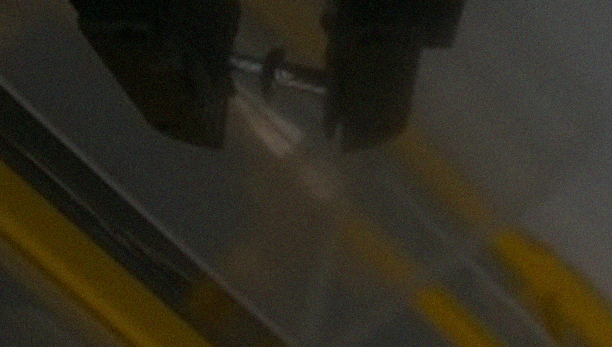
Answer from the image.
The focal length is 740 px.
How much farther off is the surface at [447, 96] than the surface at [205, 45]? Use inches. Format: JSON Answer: {"answer_in": 9.6}
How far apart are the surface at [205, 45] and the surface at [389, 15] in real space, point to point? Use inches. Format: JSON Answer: {"answer_in": 1.0}
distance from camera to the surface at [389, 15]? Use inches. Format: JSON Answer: {"answer_in": 3.1}
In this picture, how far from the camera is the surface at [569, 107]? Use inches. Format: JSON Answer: {"answer_in": 12.9}
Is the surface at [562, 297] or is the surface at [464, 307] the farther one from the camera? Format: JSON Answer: {"answer": "surface at [562, 297]"}
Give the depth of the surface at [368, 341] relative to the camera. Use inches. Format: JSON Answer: {"answer_in": 8.1}
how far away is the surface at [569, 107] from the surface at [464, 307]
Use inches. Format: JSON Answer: {"answer_in": 5.0}
